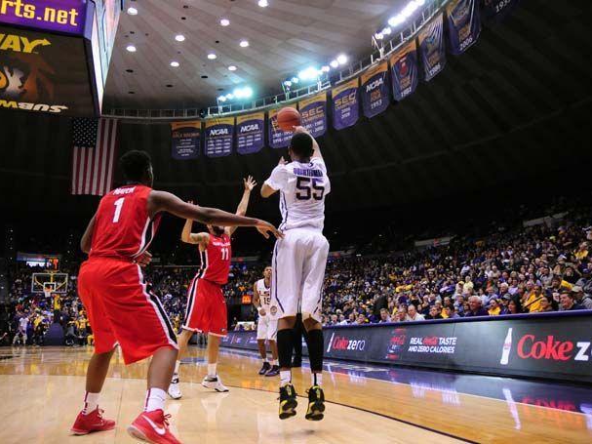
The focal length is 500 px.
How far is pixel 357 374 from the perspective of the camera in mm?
7839

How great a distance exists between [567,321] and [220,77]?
805 inches

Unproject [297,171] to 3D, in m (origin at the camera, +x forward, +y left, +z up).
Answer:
(3.94, -0.01, 0.40)

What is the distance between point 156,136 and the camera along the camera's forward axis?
2598cm

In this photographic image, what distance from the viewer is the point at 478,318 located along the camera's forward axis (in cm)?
764

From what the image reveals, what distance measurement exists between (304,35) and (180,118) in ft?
27.2

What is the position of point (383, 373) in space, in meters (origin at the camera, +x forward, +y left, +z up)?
(8.01, -1.40, -2.41)

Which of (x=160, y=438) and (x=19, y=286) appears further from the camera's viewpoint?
(x=19, y=286)

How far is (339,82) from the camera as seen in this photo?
20.6 metres

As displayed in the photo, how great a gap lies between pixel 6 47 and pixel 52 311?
23371mm

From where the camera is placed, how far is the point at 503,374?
689 centimetres

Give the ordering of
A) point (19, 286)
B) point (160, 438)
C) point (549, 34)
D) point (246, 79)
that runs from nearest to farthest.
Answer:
point (160, 438) → point (549, 34) → point (246, 79) → point (19, 286)

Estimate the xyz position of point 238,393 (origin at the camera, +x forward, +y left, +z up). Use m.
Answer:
(5.44, 0.62, -1.86)

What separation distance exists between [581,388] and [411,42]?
46.2ft

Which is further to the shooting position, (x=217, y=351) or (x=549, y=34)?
(x=549, y=34)

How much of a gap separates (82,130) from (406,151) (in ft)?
46.9

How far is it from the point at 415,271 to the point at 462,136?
236 inches

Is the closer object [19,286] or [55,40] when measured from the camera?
[55,40]

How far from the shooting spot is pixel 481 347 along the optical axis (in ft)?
24.7

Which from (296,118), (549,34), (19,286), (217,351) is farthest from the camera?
(19,286)

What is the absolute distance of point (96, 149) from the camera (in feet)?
71.7

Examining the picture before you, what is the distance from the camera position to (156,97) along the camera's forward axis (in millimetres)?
25608

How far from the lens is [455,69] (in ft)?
58.8
